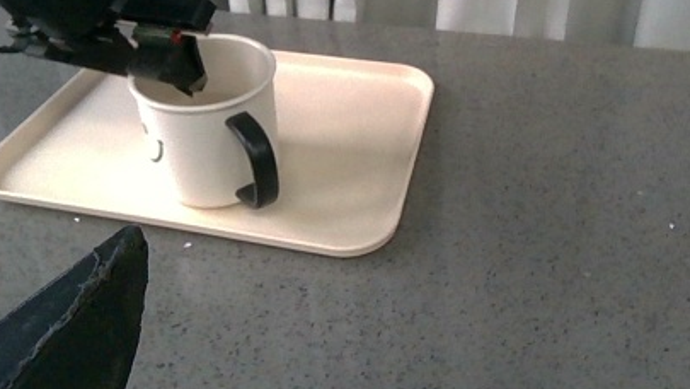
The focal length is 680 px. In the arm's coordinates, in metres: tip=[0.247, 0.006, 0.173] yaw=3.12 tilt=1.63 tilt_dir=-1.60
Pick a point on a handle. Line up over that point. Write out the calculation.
Handle: pixel (258, 195)
Going straight down, the gripper lands: below the picture
Error right in the picture ≈ -0.083 m
Error up in the picture ≈ 0.266 m
Picture right, in the arm's axes = (cos(yaw), sin(yaw)) = (cos(3.12), sin(3.12)) = (-1.000, 0.022)
Picture up, in the arm's axes = (-sin(yaw), cos(yaw)) = (-0.022, -1.000)
Move = error right * picture right + error up * picture up = -0.083 * (-1.000, 0.022) + 0.266 * (-0.022, -1.000) = (0.077, -0.268) m
Target = tip + move = (0.247, 0.006) + (0.077, -0.268) = (0.324, -0.262) m
Distance to move = sqrt(0.077^2 + (-0.268)^2) = 0.279 m
Lined up before moving (within 0.02 m)? 0.279 >= 0.02, so no
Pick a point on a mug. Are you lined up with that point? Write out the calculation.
Mug: pixel (212, 139)
Going straight down, the gripper lands: below the picture
Error right in the picture ≈ -0.109 m
Error up in the picture ≈ 0.278 m
Picture right, in the arm's axes = (cos(yaw), sin(yaw)) = (cos(3.12), sin(3.12)) = (-1.000, 0.022)
Picture up, in the arm's axes = (-sin(yaw), cos(yaw)) = (-0.022, -1.000)
Move = error right * picture right + error up * picture up = -0.109 * (-1.000, 0.022) + 0.278 * (-0.022, -1.000) = (0.103, -0.280) m
Target = tip + move = (0.247, 0.006) + (0.103, -0.280) = (0.350, -0.274) m
Distance to move = sqrt(0.103^2 + (-0.280)^2) = 0.298 m
Lined up (within 0.02 m)? 0.298 >= 0.02, so no
